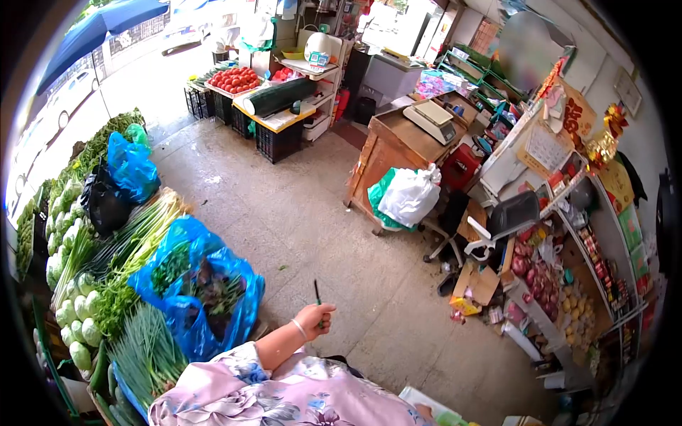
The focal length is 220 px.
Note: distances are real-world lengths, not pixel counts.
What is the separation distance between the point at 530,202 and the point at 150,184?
236.3 centimetres

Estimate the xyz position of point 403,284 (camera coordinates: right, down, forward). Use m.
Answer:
(0.451, 0.452, 1.521)

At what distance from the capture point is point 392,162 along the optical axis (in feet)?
3.978

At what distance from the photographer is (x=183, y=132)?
1862mm

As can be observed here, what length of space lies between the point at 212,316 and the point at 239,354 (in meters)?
0.311

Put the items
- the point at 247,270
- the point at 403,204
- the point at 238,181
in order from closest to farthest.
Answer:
the point at 247,270
the point at 403,204
the point at 238,181

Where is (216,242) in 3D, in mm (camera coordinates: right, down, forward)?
(-487, 78, 745)

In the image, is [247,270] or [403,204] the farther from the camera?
[403,204]

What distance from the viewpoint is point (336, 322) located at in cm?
127.7

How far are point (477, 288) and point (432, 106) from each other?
1.355 metres

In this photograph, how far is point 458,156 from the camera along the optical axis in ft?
6.398

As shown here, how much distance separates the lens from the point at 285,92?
57.61 inches

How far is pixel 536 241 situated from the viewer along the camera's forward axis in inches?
41.69

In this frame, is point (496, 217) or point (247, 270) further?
point (496, 217)

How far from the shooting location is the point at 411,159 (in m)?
1.099

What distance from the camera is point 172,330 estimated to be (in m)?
0.513

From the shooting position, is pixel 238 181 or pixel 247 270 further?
pixel 238 181

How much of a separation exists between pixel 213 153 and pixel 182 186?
450 millimetres

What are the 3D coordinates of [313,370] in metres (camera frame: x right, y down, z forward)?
(-0.053, 0.270, 0.331)

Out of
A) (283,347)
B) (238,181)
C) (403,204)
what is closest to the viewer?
(283,347)

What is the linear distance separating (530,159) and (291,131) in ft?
6.204

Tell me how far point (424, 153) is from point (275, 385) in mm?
1179

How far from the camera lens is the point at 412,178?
1.080 metres
